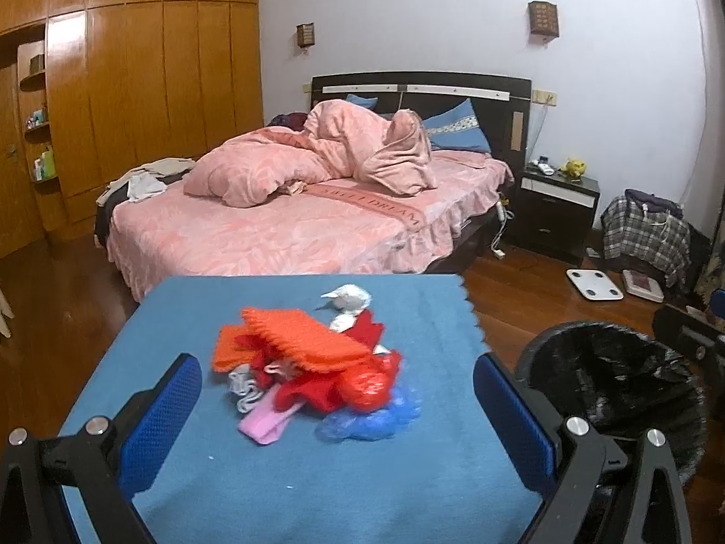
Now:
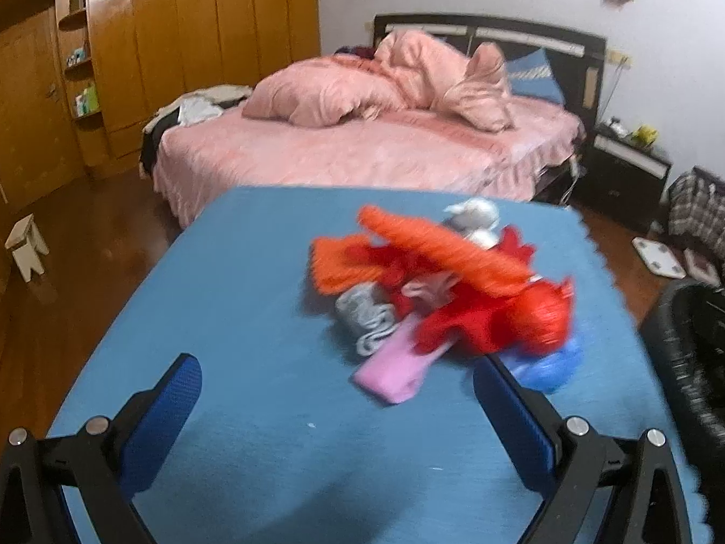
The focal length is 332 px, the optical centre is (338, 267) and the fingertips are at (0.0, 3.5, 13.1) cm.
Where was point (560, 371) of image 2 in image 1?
[389, 422]
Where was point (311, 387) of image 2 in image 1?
[212, 433]
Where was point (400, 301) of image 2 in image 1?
[264, 377]
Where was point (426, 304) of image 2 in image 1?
[282, 378]
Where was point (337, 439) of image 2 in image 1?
[225, 467]
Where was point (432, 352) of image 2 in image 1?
[287, 411]
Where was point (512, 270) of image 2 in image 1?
[339, 352]
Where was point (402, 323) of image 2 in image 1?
[268, 391]
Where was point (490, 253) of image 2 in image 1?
[338, 336]
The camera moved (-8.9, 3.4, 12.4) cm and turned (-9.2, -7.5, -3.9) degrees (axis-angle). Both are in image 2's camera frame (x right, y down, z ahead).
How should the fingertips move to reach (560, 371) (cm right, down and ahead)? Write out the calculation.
Match in image 1: (389, 422)
Lens distortion: too large to triangulate
Depth by eye ≈ 20.9 cm
Right of the camera ≈ 17.5 cm
Down from the camera ≈ 8.2 cm
From the fingertips = (right, down, depth) - fingertips = (17.5, 8.2, 20.9) - (0.0, 3.5, 13.1) = (17.5, 4.7, 7.8) cm
Between the fingers? no
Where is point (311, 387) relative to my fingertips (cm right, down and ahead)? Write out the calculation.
Match in image 1: (212, 433)
Lens distortion: too large to triangulate
Depth by eye ≈ 24.5 cm
Right of the camera ≈ -2.2 cm
Down from the camera ≈ 9.3 cm
From the fingertips = (right, down, depth) - fingertips = (-2.2, 9.3, 24.5) - (0.0, 3.5, 13.1) = (-2.2, 5.8, 11.4) cm
Between the fingers? no
